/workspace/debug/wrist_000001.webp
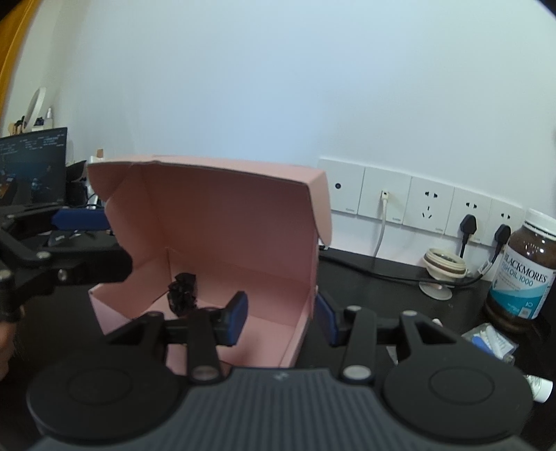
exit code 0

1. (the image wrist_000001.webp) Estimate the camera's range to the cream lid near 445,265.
Looks like 353 millimeters.
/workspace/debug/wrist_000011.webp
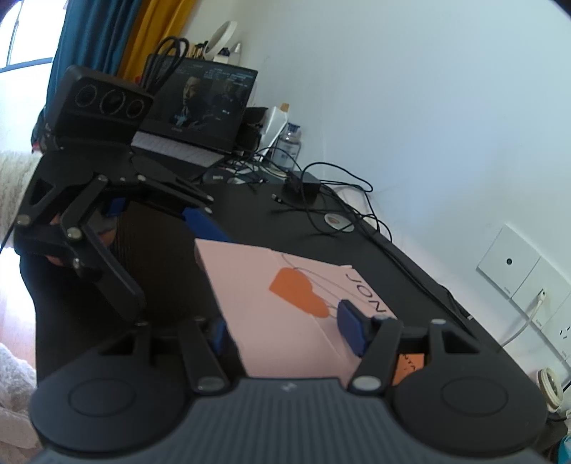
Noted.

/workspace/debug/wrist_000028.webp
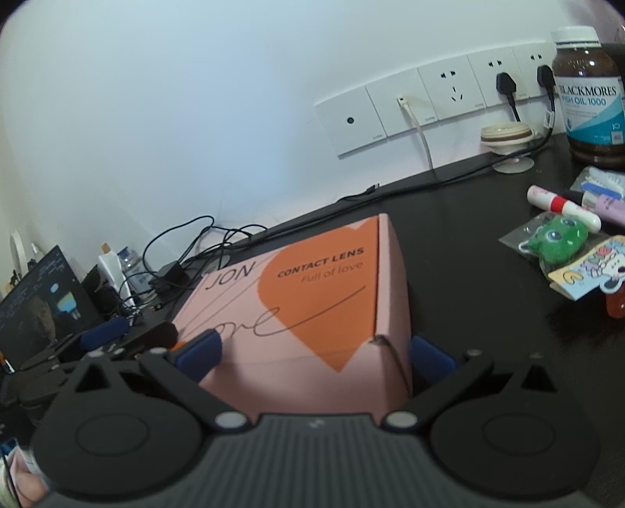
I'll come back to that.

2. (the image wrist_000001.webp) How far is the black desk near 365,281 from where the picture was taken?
Looks like 362 millimeters.
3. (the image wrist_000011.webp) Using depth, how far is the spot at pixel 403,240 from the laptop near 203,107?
That's roughly 590 millimeters.
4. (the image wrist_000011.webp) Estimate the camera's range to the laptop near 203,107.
Roughly 615 millimeters from the viewpoint.
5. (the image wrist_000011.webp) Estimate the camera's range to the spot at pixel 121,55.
Its depth is about 858 millimeters.
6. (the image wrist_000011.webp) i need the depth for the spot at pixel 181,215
About 205 millimeters from the camera.
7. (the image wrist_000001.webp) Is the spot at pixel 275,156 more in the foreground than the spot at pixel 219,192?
no
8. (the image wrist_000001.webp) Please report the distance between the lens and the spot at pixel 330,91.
403 millimeters, roughly.
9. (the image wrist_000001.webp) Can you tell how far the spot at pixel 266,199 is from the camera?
Maybe 186 millimeters.
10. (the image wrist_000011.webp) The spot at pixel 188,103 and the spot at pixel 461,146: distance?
Roughly 659 millimeters in a straight line.
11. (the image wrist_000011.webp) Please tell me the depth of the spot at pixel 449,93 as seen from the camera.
Approximately 367 millimeters.
